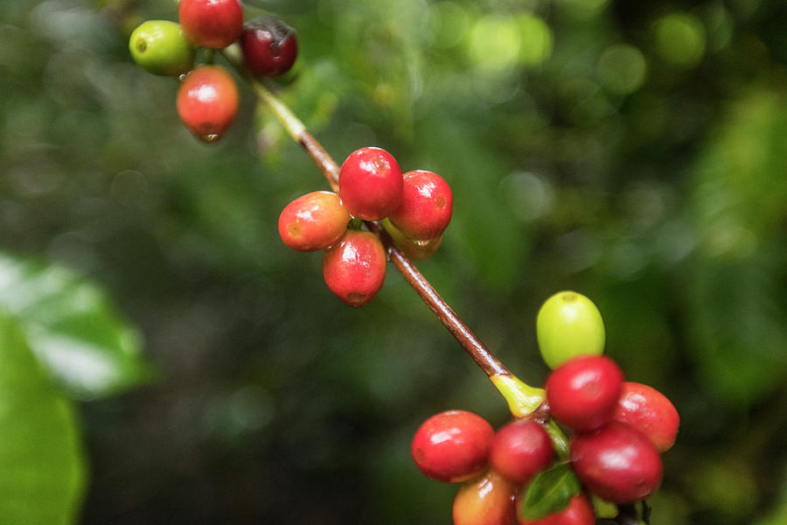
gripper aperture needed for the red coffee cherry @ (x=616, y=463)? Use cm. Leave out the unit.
1.5

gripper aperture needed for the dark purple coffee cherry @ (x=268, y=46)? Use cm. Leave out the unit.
1.2

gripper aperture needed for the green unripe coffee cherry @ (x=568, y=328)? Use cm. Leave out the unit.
1.2

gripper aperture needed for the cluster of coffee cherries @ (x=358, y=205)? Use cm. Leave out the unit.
3.0

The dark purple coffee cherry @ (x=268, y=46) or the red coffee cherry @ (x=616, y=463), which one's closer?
red coffee cherry

